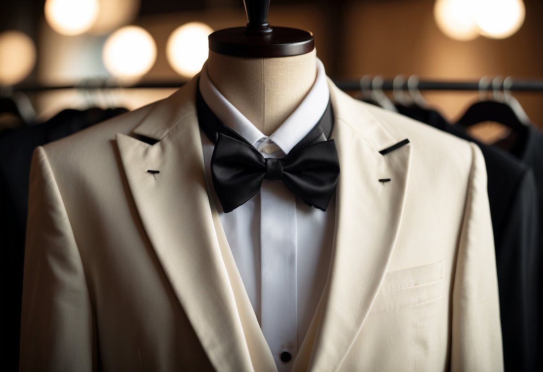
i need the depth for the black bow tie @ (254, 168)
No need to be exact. 75 cm
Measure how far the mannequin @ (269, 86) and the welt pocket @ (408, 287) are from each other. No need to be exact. 24 cm
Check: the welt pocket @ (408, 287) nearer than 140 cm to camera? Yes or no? yes
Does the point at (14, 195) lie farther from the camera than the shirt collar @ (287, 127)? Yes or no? yes
